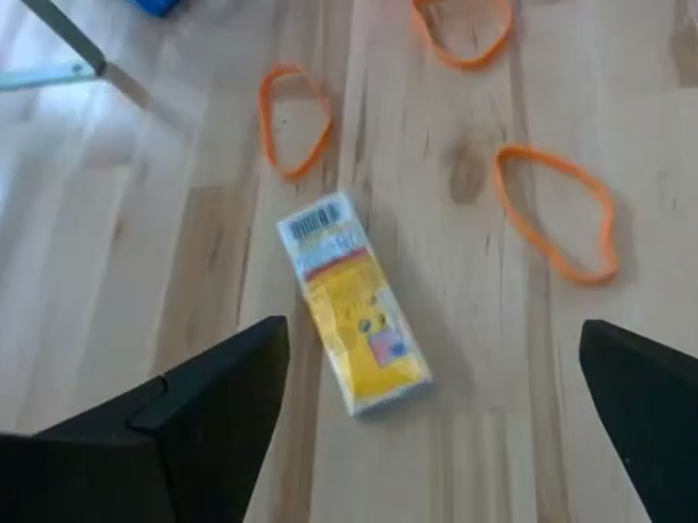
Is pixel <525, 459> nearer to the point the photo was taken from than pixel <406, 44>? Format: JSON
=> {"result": true}
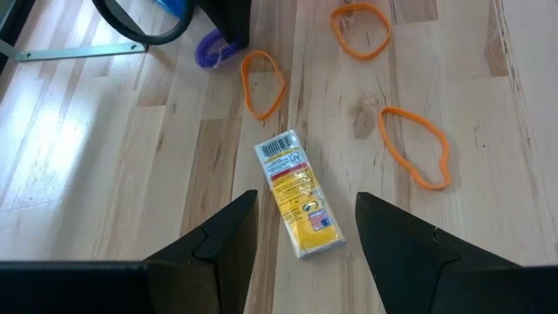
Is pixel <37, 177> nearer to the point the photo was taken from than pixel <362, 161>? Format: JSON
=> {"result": false}
